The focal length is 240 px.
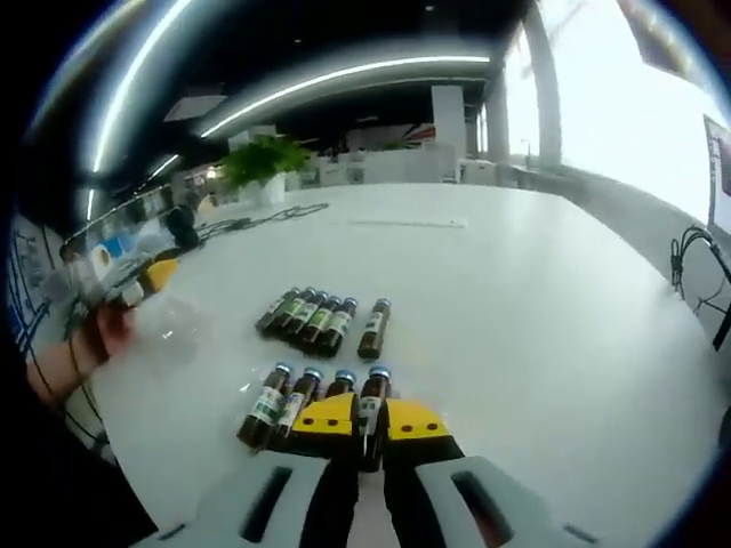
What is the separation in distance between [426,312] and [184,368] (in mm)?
261

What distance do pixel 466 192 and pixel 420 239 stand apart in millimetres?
494

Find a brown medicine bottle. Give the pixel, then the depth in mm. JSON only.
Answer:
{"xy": [368, 413], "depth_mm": 111}

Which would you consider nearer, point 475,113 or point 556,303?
point 556,303

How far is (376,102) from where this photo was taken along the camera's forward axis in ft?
14.45

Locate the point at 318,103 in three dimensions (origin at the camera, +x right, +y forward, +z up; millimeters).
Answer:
(-1338, 4218, 3999)

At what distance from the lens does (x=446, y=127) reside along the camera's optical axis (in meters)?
4.45

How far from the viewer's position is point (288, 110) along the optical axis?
13.517 feet

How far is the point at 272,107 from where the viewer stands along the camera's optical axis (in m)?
3.81

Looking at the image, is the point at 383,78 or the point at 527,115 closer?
the point at 527,115

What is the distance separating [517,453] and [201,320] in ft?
1.15

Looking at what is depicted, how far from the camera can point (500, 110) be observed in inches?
124.74

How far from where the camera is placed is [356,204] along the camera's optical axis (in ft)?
2.31

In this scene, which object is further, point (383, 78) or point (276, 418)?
point (383, 78)

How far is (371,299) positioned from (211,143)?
640.7cm

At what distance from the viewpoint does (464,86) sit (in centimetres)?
383.8

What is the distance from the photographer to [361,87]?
3.87 metres

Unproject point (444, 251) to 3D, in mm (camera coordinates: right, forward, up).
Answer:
(102, 356, 45)
